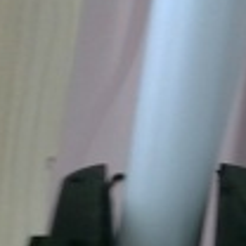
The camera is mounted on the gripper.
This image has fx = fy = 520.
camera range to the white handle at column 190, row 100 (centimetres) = 9
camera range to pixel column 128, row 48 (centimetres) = 33
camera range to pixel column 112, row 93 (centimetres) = 33
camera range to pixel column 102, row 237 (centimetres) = 9
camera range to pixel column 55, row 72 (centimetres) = 35
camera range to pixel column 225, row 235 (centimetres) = 9
